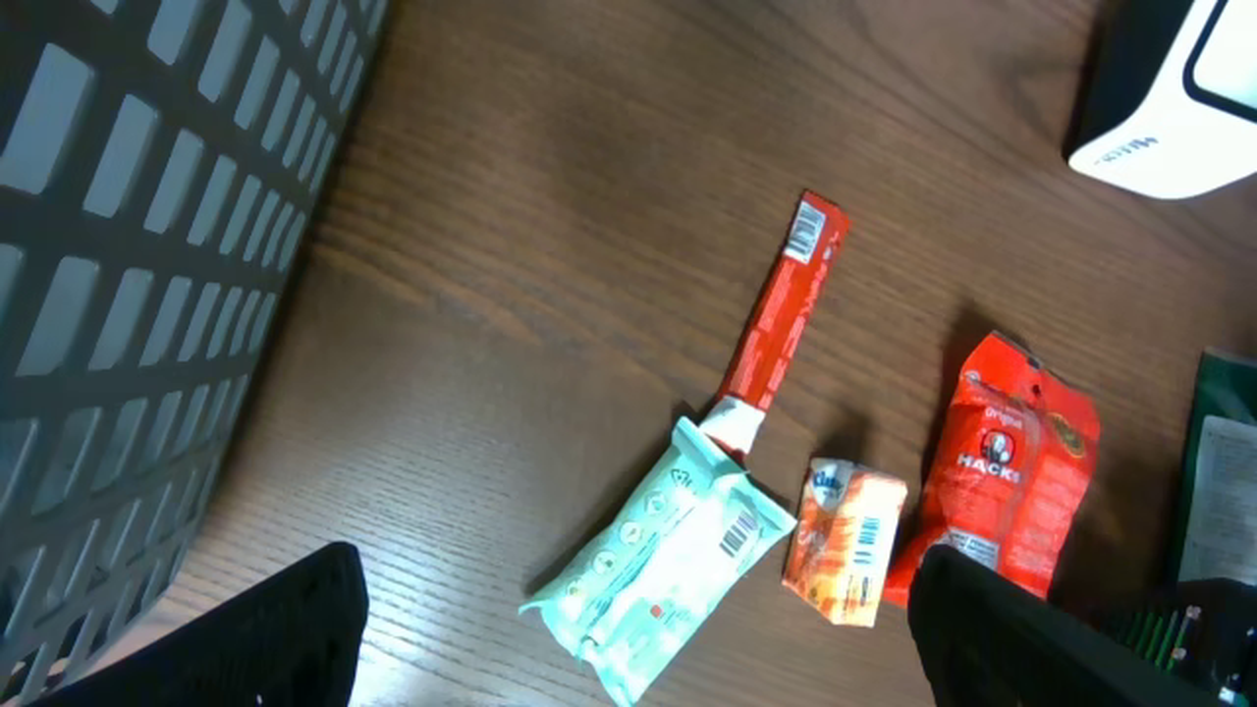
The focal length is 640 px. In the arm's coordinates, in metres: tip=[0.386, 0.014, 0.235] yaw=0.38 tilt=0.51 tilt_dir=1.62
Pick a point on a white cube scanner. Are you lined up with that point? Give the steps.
White cube scanner: pixel (1167, 118)
Going straight down, the gripper lands at: (545, 429)
Gap right in the picture ≈ 0.317 m
Gap up in the picture ≈ 0.168 m
Picture right, in the arm's axes = (cos(yaw), sin(yaw)) = (cos(0.38), sin(0.38)) = (0.929, 0.371)
Picture up, in the arm's axes = (-sin(yaw), cos(yaw)) = (-0.371, 0.929)
Move = gap right × picture right + gap up × picture up = 0.317 × (0.929, 0.371) + 0.168 × (-0.371, 0.929) = (0.232, 0.274) m
Goal = tip + move = (0.386, 0.014) + (0.232, 0.274) = (0.618, 0.288) m
Distance to move = √(0.232² + 0.274²) = 0.359 m
Lined up (within 0.02 m)? 0.359 ≥ 0.02, so no
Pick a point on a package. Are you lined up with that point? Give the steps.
Package: pixel (1014, 458)
Going straight down, the gripper lands at: (545, 429)
Gap right in the picture ≈ 0.242 m
Gap up in the picture ≈ -0.012 m
Picture right, in the arm's axes = (cos(yaw), sin(yaw)) = (cos(0.38), sin(0.38)) = (0.929, 0.371)
Picture up, in the arm's axes = (-sin(yaw), cos(yaw)) = (-0.371, 0.929)
Move = gap right × picture right + gap up × picture up = 0.242 × (0.929, 0.371) + (-0.012) × (-0.371, 0.929) = (0.229, 0.079) m
Goal = tip + move = (0.386, 0.014) + (0.229, 0.079) = (0.615, 0.093) m
Distance to move = √(0.229² + 0.079²) = 0.242 m
Lined up (within 0.02 m)? 0.242 ≥ 0.02, so no
